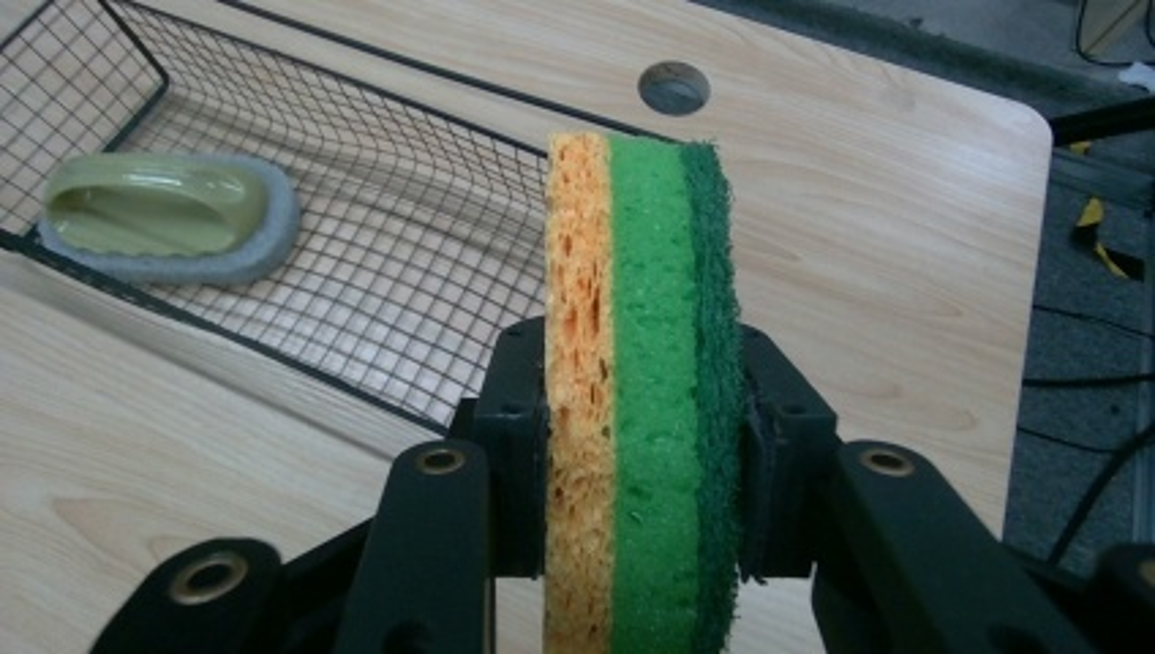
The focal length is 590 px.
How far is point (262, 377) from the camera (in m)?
0.32
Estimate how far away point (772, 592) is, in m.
0.28
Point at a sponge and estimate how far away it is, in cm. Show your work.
Position in the image: (644, 374)
Edge pixels: (548, 392), (739, 392)
Apparent size = 739 - 548 = 191 px
True size ~ 2.6 cm
Distance from the camera = focal length * true size / apparent size = 590 * 2.6 / 191 = 8.0 cm
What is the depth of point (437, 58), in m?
0.41
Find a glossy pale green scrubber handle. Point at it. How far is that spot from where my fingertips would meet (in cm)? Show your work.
Where the fingertips would meet: at (623, 361), depth ~ 11.2 cm
Glossy pale green scrubber handle: at (162, 205), depth ~ 31.8 cm
Ahead = object depth - fingertip depth = 31.8 - 11.2 = 20.6 cm
Right of the fingertips ~ -23.3 cm
Down from the fingertips ~ -7.2 cm
Straight-line distance = sqrt(ahead**2 + right**2 + down**2) = sqrt(20.6**2 + (-23.3)**2 + (-7.2)**2) = 31.9 cm
